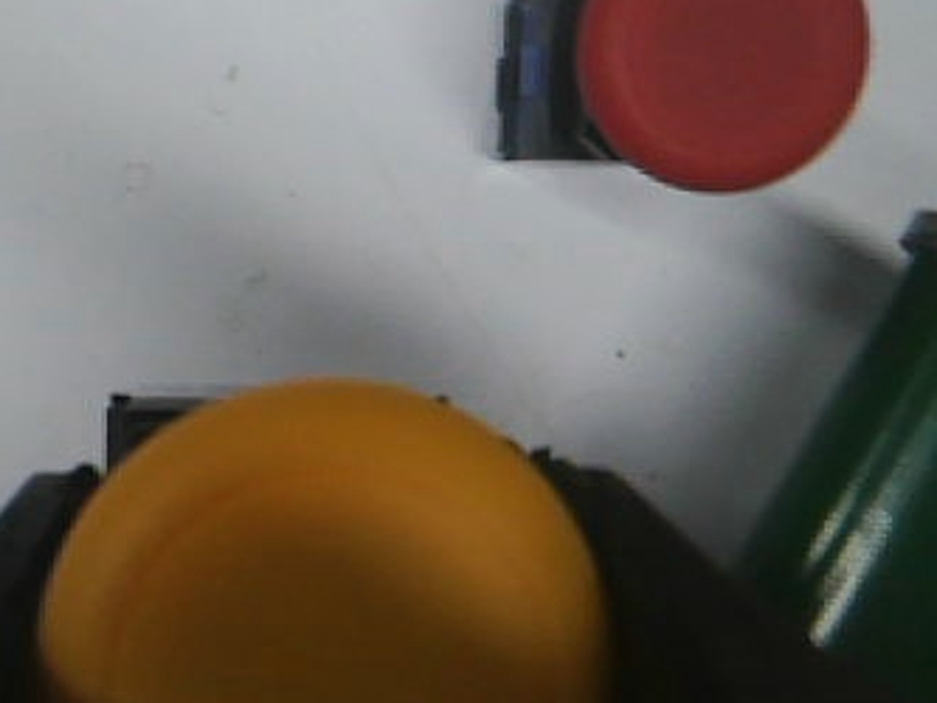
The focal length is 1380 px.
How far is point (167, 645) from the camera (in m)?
0.094
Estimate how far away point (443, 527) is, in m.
0.097
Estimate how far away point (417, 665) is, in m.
0.095
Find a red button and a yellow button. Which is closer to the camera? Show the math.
Red button: at (716, 49), depth ≈ 18.0 cm
Yellow button: at (324, 670), depth ≈ 9.4 cm
Compare the depths: 9.4 < 18.0
Closer to the camera: yellow button
